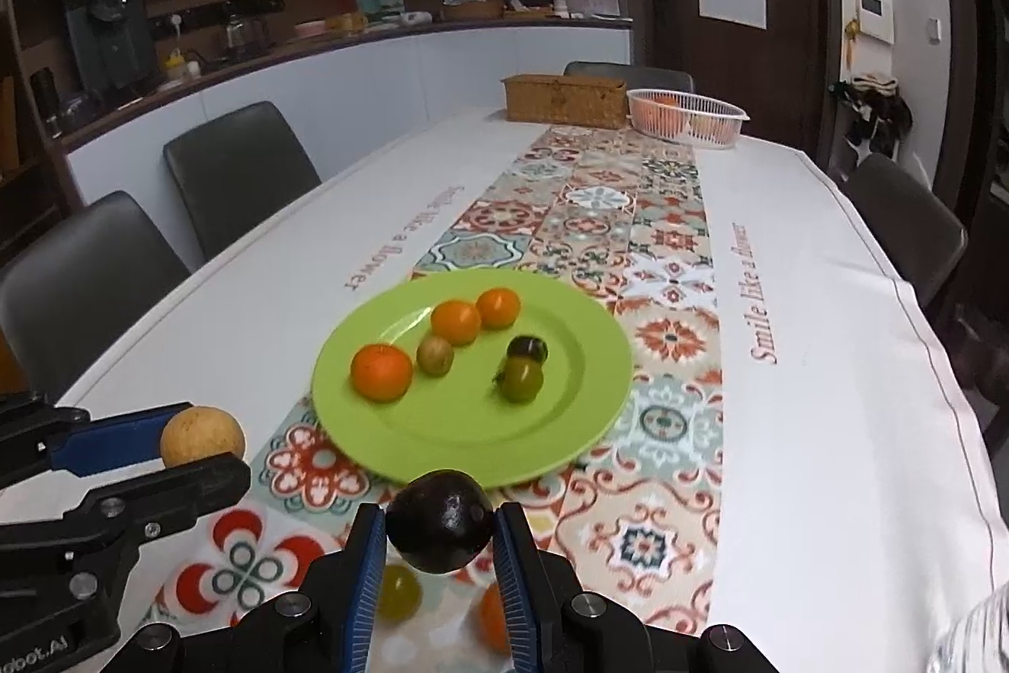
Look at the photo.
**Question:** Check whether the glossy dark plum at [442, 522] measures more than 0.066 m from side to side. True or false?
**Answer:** false

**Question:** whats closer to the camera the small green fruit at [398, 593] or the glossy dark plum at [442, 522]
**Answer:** the glossy dark plum

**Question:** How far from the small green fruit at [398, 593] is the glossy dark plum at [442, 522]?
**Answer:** 4.4 in

